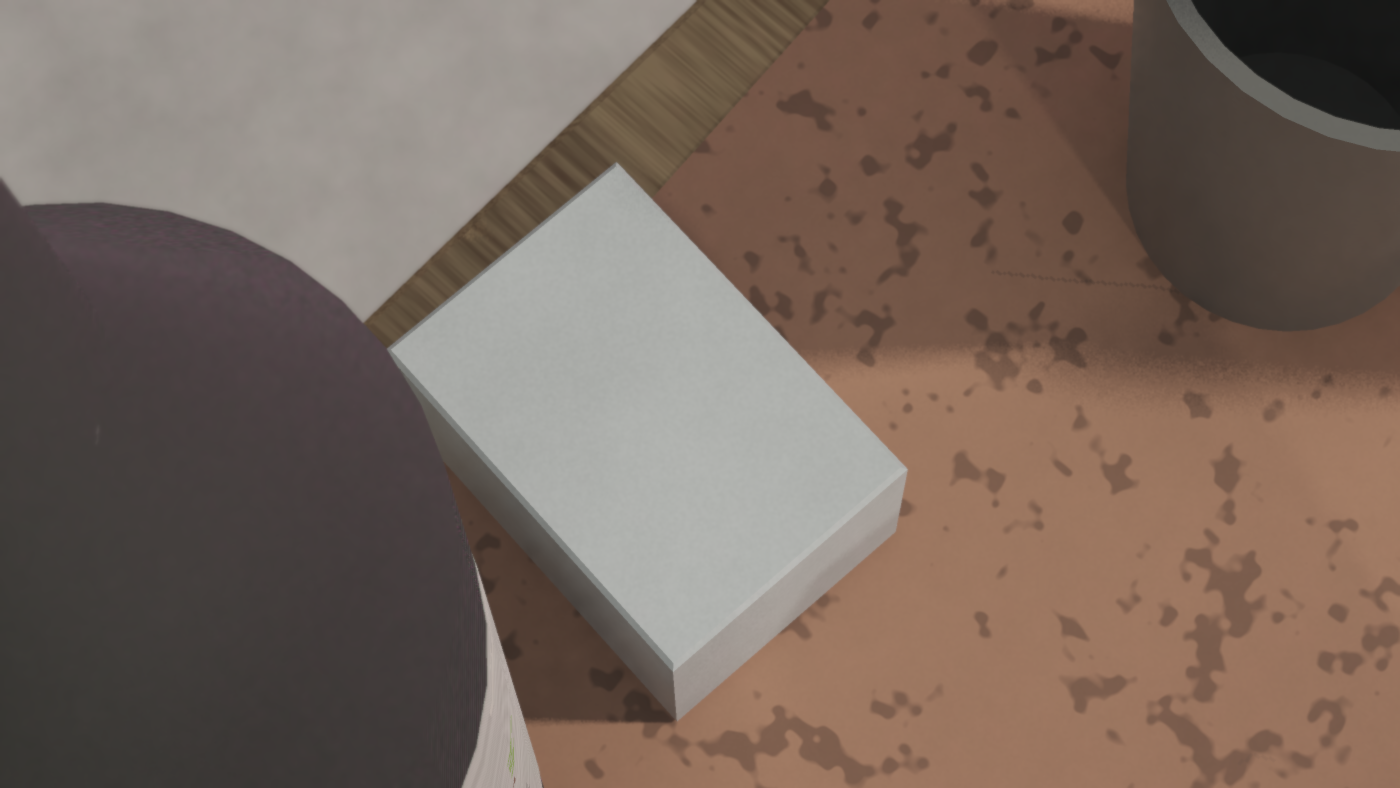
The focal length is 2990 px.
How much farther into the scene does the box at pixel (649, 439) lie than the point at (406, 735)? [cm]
16.8 cm
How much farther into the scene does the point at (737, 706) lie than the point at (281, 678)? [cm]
21.0 cm
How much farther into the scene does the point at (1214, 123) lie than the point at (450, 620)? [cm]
13.0 cm
